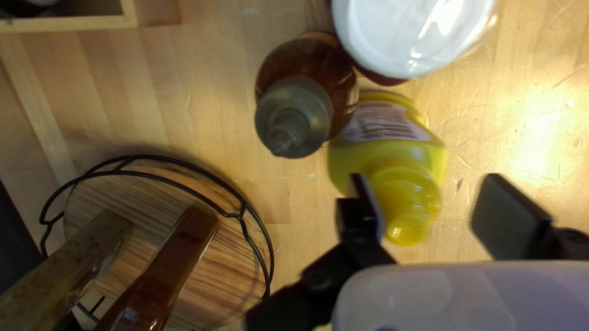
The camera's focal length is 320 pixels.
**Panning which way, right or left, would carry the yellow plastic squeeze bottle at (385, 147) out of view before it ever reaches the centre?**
left

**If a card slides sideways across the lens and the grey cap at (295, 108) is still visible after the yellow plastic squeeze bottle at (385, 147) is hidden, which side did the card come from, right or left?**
right

